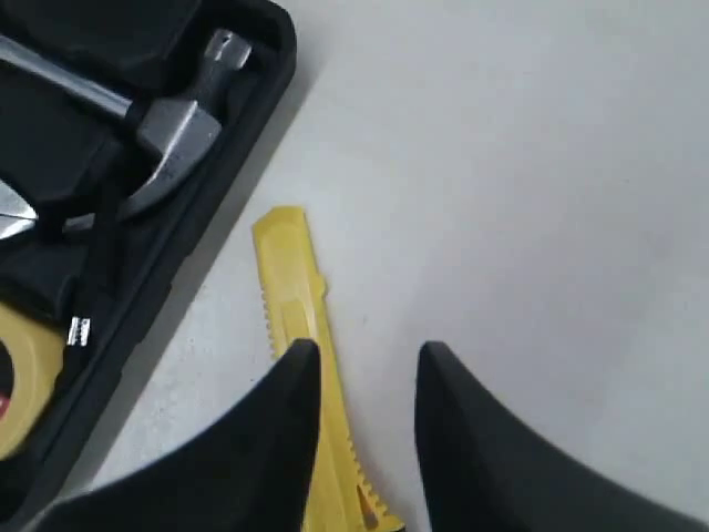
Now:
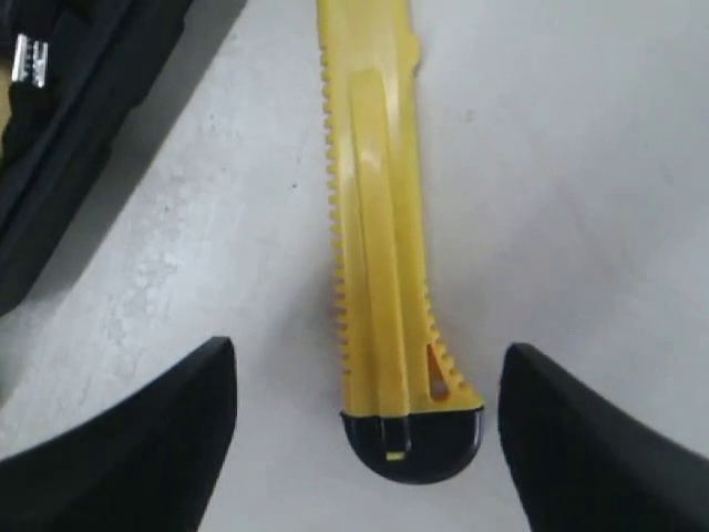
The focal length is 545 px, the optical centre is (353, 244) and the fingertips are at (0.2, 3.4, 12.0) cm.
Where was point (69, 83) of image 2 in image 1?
[100, 338]
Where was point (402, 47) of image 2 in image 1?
[313, 284]
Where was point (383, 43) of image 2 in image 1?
[301, 284]
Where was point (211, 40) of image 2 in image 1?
[188, 292]
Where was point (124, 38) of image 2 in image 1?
[136, 305]
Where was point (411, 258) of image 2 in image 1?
[337, 422]
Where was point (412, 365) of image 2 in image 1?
[347, 503]
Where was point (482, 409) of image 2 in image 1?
[403, 528]
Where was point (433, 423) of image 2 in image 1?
out of view
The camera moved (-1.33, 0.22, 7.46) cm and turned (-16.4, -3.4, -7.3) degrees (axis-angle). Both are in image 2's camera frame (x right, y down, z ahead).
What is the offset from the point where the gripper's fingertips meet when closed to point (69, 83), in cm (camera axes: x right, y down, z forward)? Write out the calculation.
Same point in image 1: (100, 338)
Lens distortion: small
Corrected for the turn = (100, 338) rotated by (16.4, 3.4, 7.3) degrees = (139, 151)
Disparity in x = 139 - 69 = 70 px
Pixels from centre = 139 - 353 = -214 px
Depth = (focal length * move right - pixels from centre * move ahead) / disparity = (545 * (-1.33) - (-214) * 7.46) / 70 = (-724.85 - (-1596.44)) / 70 = 871.59 / 70 = 12.5 cm
Right of the camera = (x - centre x) * depth / focal length = (69 - 353) * 12.5 / 545 = -6.5 cm
Down from the camera = (y - centre y) * depth / focal length = (83 - 244) * 12.5 / 545 = -3.7 cm
From the fingertips = (right, down, depth) - fingertips = (-6.5, -3.7, 12.5) - (0.2, 3.4, 12.0) = (-6.7, -7.1, 0.5) cm
Is that point where the fingertips would close? no
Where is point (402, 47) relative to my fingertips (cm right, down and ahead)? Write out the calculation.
Same point in image 1: (313, 284)
Lens distortion: small
Corrected for the turn = (313, 284) rotated by (16.4, 3.4, 7.3) degrees = (350, 123)
Disparity in y = 123 - 47 = 76 px
Pixels from centre = 123 - 244 = -121 px
Depth = (focal length * move down - pixels from centre * move ahead) / disparity = (545 * 0.22 - (-121) * 7.46) / 76 = (119.9 - (-902.66)) / 76 = 1022.56 / 76 = 13.5 cm
Right of the camera = (x - centre x) * depth / focal length = (402 - 353) * 13.5 / 545 = 1.2 cm
Down from the camera = (y - centre y) * depth / focal length = (47 - 244) * 13.5 / 545 = -4.9 cm
From the fingertips = (right, down, depth) - fingertips = (1.2, -4.9, 13.5) - (0.2, 3.4, 12.0) = (1.0, -8.3, 1.5) cm
Is that point where the fingertips would close? no
